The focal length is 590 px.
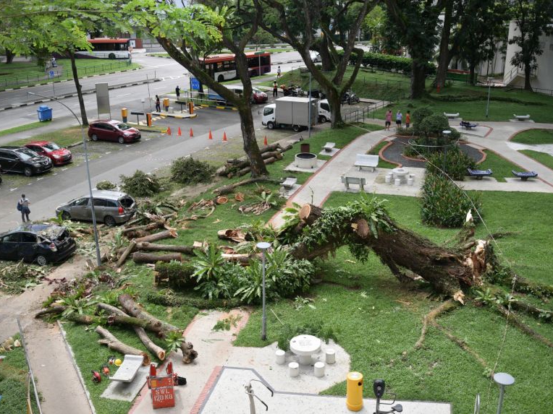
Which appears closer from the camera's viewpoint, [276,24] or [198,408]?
[198,408]

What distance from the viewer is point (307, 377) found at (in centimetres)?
1320

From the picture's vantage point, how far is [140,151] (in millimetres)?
35896

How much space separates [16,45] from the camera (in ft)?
35.1

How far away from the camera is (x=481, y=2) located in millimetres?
44668

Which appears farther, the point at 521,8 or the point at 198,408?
the point at 521,8

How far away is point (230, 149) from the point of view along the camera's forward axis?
118 ft

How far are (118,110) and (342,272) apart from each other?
34.3 metres

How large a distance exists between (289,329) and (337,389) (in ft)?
7.56

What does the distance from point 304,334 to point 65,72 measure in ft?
202

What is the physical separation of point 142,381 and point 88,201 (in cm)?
1341

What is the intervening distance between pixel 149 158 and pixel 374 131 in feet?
48.6

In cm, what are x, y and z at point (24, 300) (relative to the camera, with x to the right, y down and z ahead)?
(-776, 288, 1833)

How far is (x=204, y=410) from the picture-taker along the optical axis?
12.1 metres

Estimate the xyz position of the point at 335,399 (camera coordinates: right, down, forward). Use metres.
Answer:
(1.24, 4.03, 12.34)

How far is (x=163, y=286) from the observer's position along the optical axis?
17735 millimetres

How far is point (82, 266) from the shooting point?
68.8 ft

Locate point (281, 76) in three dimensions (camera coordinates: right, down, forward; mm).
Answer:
(509, -14017, 63187)

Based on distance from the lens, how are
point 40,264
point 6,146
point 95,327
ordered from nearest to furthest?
point 95,327, point 40,264, point 6,146

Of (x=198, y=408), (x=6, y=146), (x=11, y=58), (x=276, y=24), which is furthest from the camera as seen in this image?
(x=11, y=58)

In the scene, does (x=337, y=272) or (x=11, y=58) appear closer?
(x=337, y=272)

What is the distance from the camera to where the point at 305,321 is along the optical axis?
50.1ft

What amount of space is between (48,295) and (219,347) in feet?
23.0
